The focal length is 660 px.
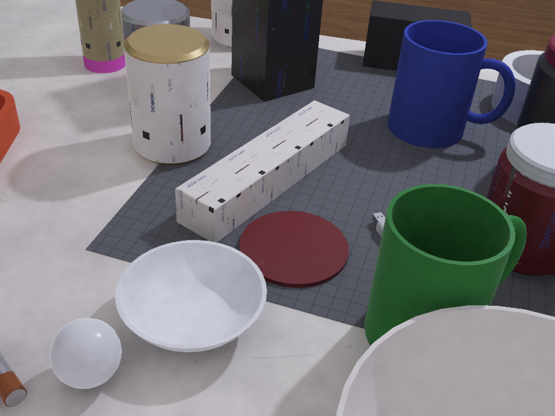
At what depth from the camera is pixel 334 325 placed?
1.552 ft

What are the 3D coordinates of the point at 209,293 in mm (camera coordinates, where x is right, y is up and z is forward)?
(-50, -63, 484)

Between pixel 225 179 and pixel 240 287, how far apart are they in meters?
0.103

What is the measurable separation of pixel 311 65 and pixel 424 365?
1.383 feet

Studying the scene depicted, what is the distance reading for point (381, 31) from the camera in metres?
0.769

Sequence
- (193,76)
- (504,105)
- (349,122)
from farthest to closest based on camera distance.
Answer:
1. (349,122)
2. (504,105)
3. (193,76)

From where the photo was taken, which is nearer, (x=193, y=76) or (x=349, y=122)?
(x=193, y=76)

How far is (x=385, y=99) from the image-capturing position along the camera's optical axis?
73.9 cm

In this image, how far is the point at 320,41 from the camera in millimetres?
853

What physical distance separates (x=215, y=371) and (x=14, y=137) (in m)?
0.341

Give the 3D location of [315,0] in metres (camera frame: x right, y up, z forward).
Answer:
(0.039, 0.214, 0.681)

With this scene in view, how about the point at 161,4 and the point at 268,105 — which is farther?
the point at 161,4

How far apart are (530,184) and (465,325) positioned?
0.142 metres

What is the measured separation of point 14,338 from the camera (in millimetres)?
449

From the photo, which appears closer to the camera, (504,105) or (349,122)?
(504,105)

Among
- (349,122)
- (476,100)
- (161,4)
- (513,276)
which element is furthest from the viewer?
(161,4)

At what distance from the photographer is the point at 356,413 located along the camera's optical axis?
35.3cm

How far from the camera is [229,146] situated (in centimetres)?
64.6

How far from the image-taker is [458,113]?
0.645 meters

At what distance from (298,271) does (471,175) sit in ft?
0.730

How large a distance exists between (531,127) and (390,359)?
0.238 meters

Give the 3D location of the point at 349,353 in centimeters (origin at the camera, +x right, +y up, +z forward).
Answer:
(4.9, -10.0, 45.4)

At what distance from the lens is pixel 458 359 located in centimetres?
39.9
